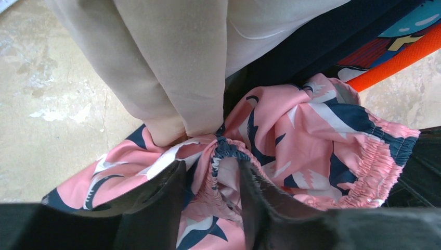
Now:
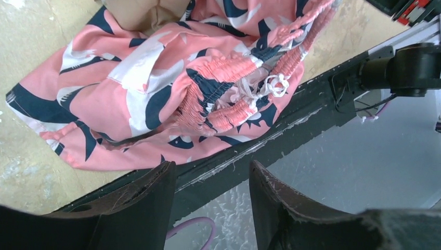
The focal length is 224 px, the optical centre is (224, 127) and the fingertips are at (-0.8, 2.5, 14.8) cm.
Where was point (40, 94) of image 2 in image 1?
[70, 202]
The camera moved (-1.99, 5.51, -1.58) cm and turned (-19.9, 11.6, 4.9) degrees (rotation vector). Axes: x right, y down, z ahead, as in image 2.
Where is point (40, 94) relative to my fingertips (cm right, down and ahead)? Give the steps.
Match in image 1: (70, 202)
Lens distortion: small
With the camera's turn undone = (70, 202) rotated by (19.9, -11.6, -4.9) degrees = (11, 143)
Shift in y = 143 - 94 = 49 px
Pixels from centre = 143 - 127 = 16 px
Depth = (focal length * move down - pixels from centre * move ahead) / shift = (224 * 5.51 - 16 * (-1.58)) / 49 = (1234.24 - (-25.28)) / 49 = 1259.52 / 49 = 25.7 cm
Right of the camera ≈ -21.3 cm
Down from the camera ≈ -3.8 cm
From the fingertips = (right, down, depth) - fingertips = (-21.3, -3.8, 25.7) - (-0.8, 2.5, 14.8) = (-20.5, -6.3, 10.9) cm
Would closing now pinch that exact spot? no
